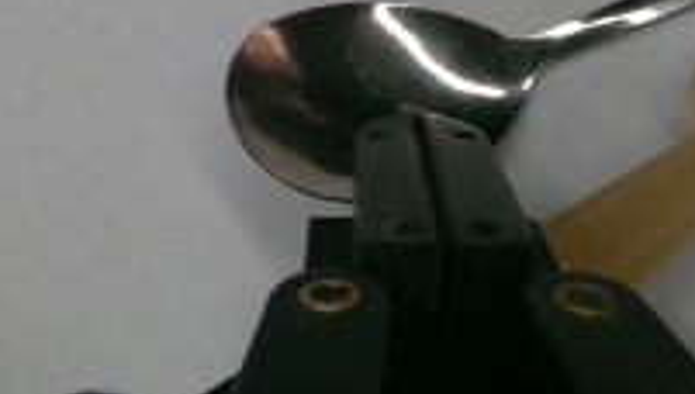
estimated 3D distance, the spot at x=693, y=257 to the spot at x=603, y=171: 0.7 inches
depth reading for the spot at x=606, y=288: 2.8 inches
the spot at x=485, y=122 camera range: 4.7 inches
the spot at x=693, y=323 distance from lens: 4.5 inches
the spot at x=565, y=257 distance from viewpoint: 3.6 inches
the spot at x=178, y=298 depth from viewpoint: 4.9 inches
